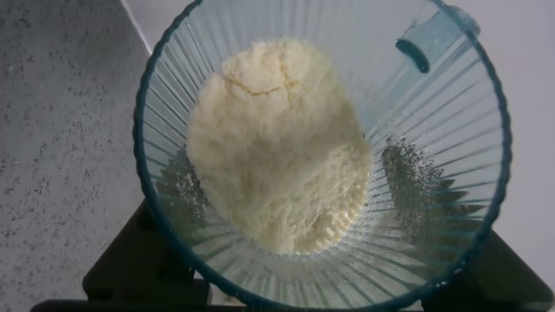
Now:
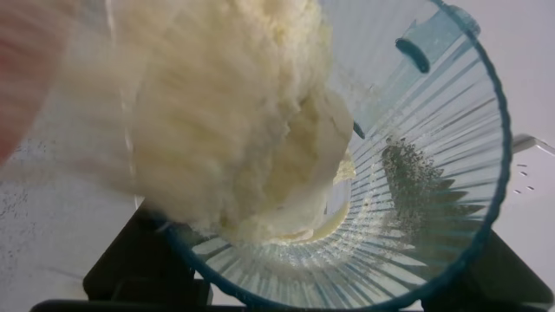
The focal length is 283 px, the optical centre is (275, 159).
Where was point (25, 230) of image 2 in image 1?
[107, 224]
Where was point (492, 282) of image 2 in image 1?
on the gripper
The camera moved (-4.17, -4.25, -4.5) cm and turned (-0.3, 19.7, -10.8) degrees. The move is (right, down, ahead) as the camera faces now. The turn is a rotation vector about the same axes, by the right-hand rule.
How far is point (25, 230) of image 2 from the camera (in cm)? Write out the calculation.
Same point in image 1: (107, 224)
Lens distortion: small
Corrected for the turn = (107, 224) rotated by (0.3, -19.7, 10.8) degrees = (-81, 190)
Shift in x = -81 - 25 = -106 px
Pixels from centre = -81 - 275 = -356 px
Depth = (focal length * move right - pixels from centre * move ahead) / shift = (283 * (-4.17) - (-356) * (-4.5)) / (-106) = (-1180.11 - 1602) / (-106) = -2782.11 / (-106) = 26.2 cm
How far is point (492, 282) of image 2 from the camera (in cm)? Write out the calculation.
Same point in image 1: it moves with the camera, so can't triangulate
Estimated depth ≈ 6.8 cm
